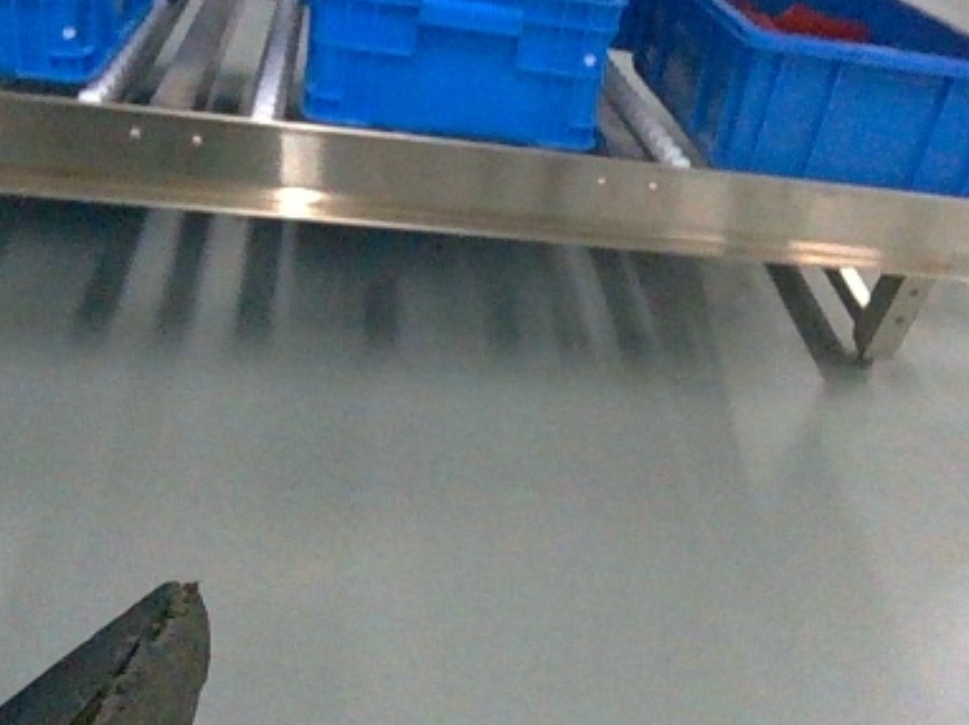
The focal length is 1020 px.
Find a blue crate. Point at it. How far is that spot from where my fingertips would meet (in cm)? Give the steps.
Where the fingertips would meet: pixel (611, 601), depth ≈ 10.1 cm
Blue crate: pixel (465, 26), depth ≈ 97.9 cm
Ahead = object depth − fingertip depth = 97.9 − 10.1 = 87.8 cm
Right of the fingertips ≈ -6.3 cm
Down from the fingertips ≈ -35.6 cm
Distance = √(ahead² + right² + down²) = √(87.8² + (-6.3)² + (-35.6)²) = 95.0 cm
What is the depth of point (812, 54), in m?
1.037
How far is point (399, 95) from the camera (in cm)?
102.3
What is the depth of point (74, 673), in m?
0.082
